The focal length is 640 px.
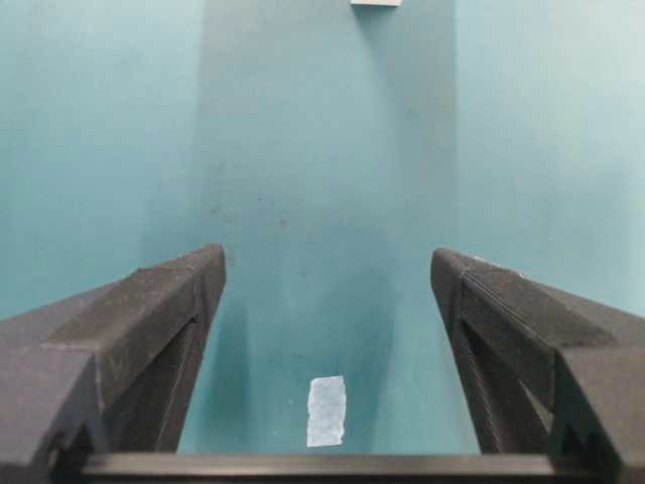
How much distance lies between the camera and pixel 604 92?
19.4 cm

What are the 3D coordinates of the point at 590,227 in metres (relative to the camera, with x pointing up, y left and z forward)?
(0.003, -0.082, 0.187)

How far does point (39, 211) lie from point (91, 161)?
20 millimetres

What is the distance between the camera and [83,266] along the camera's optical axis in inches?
6.99

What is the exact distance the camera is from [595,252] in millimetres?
186

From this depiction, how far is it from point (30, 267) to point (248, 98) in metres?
0.08

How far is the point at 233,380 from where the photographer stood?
175 millimetres

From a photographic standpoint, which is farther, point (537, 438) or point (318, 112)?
point (318, 112)

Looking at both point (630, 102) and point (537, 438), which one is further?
point (630, 102)

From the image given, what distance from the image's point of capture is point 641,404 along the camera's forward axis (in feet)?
0.24

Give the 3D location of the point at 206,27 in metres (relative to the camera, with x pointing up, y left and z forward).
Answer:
(0.062, 0.031, 0.190)

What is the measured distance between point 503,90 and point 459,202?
3.7cm

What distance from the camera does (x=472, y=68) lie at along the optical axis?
19.3cm

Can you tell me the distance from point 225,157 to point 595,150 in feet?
0.36

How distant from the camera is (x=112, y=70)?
186 millimetres

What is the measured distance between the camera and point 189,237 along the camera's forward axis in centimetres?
18.0

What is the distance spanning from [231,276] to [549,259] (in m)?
0.09

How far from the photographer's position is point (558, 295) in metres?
0.11

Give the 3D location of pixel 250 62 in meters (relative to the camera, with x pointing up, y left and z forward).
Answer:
(0.052, 0.018, 0.189)

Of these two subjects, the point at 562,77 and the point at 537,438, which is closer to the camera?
the point at 537,438

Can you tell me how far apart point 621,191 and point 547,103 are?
0.111 ft
